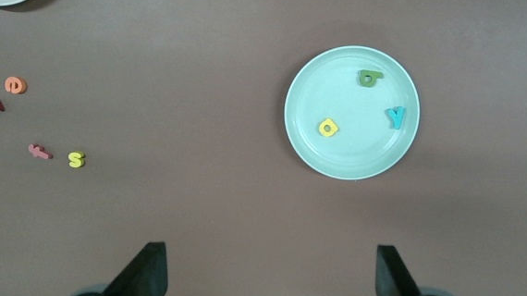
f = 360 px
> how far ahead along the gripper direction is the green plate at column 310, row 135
Around 38.8 centimeters.
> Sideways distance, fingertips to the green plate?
Right: 3.3 centimeters.
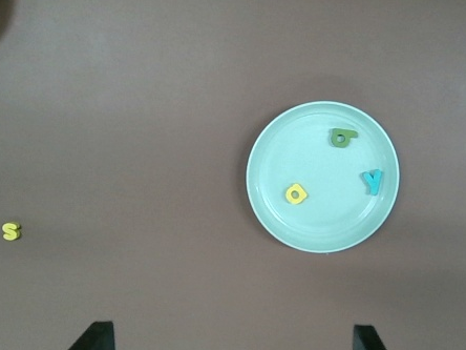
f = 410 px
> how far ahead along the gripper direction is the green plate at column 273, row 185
Around 38.8 centimeters.
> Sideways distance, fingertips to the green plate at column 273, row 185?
Right: 2.7 centimeters.
